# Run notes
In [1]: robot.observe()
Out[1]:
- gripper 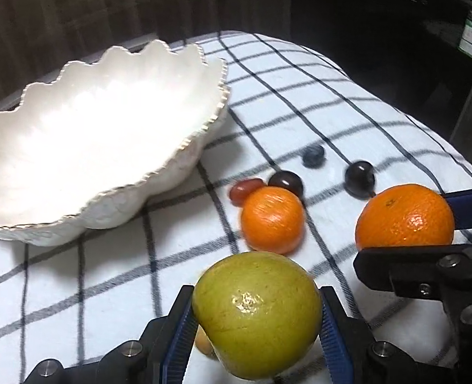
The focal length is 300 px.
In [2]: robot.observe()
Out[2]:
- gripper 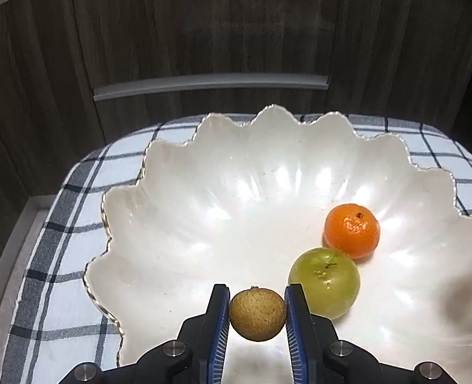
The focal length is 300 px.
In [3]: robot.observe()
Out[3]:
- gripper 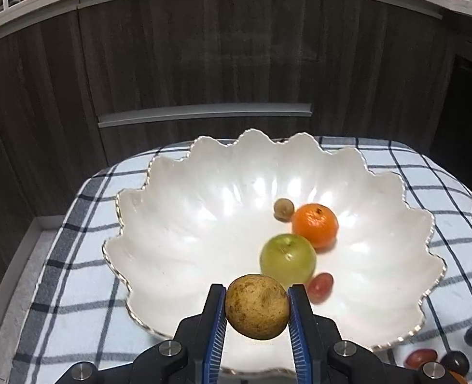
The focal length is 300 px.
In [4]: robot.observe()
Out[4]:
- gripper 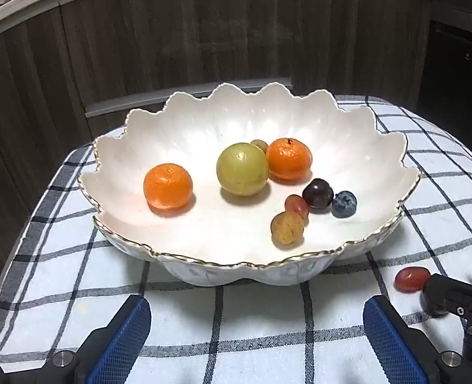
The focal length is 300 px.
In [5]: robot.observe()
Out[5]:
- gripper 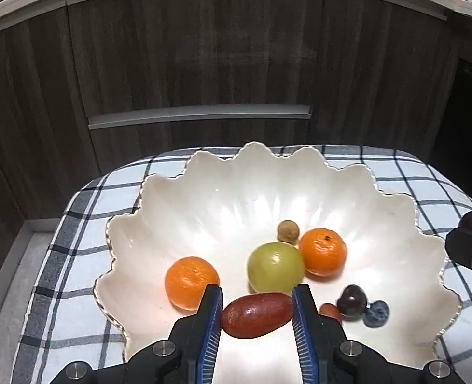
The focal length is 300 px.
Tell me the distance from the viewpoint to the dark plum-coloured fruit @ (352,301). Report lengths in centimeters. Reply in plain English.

21.3 cm.

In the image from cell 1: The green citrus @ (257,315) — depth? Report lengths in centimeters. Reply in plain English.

Somewhere near 8.4 cm.

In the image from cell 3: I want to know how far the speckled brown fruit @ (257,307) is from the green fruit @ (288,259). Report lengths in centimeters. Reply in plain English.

~12.4 cm

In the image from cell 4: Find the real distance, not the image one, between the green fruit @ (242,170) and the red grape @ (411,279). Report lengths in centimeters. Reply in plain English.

Roughly 16.0 cm in a straight line.

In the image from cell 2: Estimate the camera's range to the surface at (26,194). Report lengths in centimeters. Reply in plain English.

That's 85.9 cm.

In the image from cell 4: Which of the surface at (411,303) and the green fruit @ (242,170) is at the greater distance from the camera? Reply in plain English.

The farther one is the green fruit @ (242,170).

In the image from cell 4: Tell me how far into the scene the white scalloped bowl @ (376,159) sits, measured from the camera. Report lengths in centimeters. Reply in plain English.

Roughly 25.6 cm from the viewpoint.

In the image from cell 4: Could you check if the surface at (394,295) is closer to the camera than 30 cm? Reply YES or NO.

YES

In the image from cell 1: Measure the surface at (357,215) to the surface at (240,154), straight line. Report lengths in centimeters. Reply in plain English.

Close to 11.7 cm.

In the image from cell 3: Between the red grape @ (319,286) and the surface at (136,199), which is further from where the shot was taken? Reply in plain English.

Probably the surface at (136,199).

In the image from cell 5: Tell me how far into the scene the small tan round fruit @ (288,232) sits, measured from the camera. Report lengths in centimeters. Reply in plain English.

I'd say 28.0 cm.

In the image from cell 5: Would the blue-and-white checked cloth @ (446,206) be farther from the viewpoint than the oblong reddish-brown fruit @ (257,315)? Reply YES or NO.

YES

